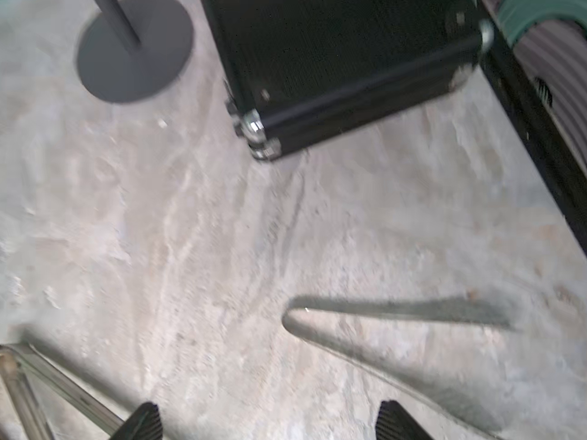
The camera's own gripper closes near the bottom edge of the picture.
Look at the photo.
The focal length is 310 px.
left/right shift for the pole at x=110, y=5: Left 15.8 cm
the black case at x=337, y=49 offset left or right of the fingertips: Right 6.2 cm
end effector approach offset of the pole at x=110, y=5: 31.4 cm
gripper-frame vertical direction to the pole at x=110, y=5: Up
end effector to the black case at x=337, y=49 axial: 24.3 cm
